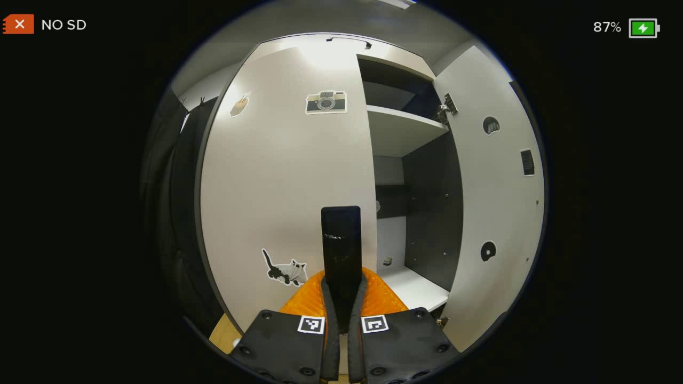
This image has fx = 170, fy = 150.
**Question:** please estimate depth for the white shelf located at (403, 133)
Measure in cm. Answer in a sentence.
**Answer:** Along the camera's viewing axis, the white shelf located at (403, 133) is 35.1 centimeters out.

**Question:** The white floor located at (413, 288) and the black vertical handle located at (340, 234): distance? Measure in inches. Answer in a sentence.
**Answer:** The Euclidean distance from the white floor located at (413, 288) to the black vertical handle located at (340, 234) measures 16.8 inches.

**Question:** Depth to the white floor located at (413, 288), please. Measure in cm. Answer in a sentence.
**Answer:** From the lens, the white floor located at (413, 288) is about 38.0 centimeters away.

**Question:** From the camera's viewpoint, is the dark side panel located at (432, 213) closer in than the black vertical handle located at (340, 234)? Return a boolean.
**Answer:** False

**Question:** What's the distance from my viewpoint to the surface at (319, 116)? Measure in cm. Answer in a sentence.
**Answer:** The estimated depth of the surface at (319, 116) from the camera is 18.3 centimeters.

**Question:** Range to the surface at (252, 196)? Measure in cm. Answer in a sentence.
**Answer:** From the lens, the surface at (252, 196) is about 15.7 centimeters away.

